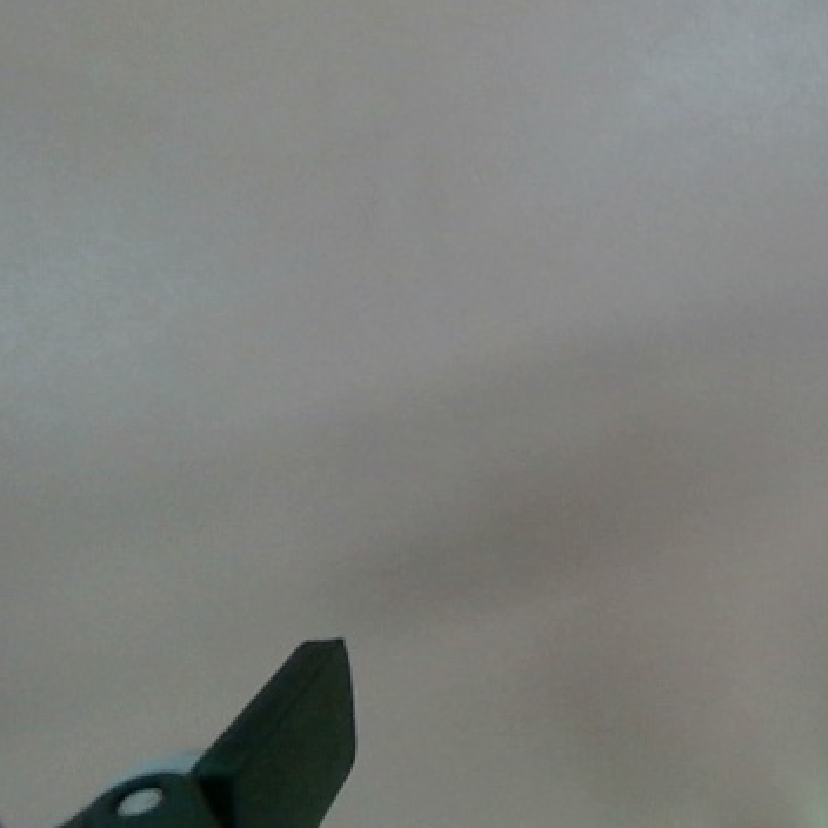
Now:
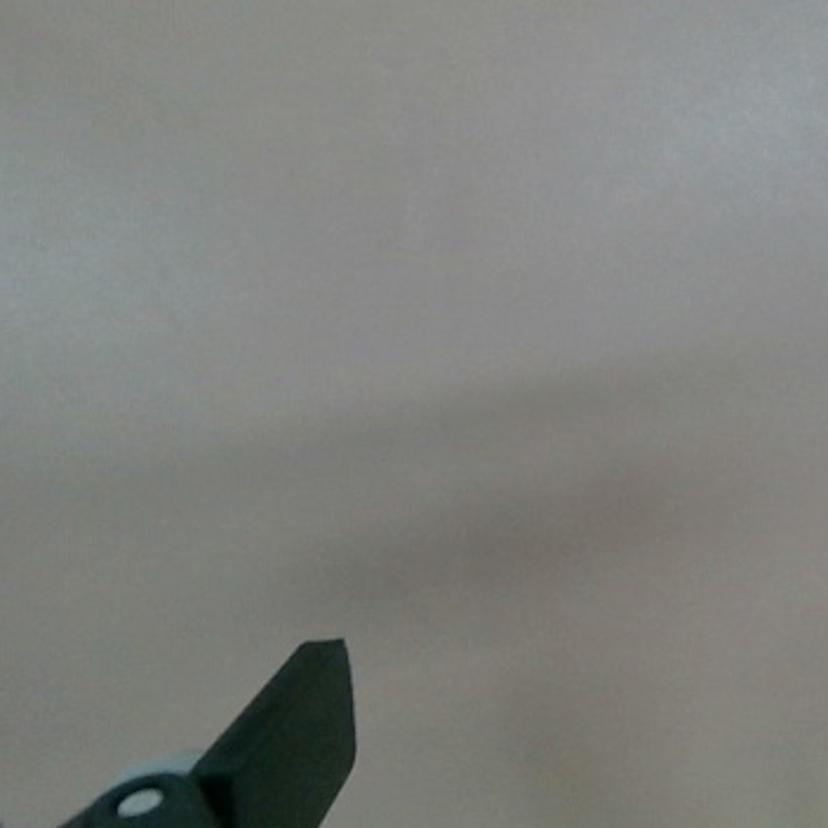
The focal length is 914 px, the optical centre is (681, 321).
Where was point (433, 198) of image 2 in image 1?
[408, 171]
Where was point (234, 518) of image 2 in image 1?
[252, 514]
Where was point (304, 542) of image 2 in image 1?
[325, 529]
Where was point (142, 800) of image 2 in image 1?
on the gripper
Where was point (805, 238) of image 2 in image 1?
[789, 167]
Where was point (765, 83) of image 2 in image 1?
[731, 12]
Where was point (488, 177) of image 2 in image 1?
[460, 143]
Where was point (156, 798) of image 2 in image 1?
on the gripper
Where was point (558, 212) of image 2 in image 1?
[536, 170]
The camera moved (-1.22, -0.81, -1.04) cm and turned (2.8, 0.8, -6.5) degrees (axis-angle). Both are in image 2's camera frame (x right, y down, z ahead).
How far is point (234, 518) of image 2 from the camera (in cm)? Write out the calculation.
Match in image 1: (252, 514)
Lens distortion: small
Corrected for the turn = (252, 514) rotated by (-2.8, -0.8, 6.5) degrees = (210, 511)
Parallax in x = 210 - 234 = -24 px
Pixels from centre = 210 - 681 = -471 px
Depth = (focal length × move right - pixels from centre × move ahead) / parallax = (914 × (-1.22) - (-471) × (-1.04)) / (-24) = (-1115.08 - 489.84) / (-24) = -1604.92 / (-24) = 66.9 cm
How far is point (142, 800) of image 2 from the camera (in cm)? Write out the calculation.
Match in image 1: it moves with the camera, so can't triangulate
Depth by eye ≈ 10.5 cm
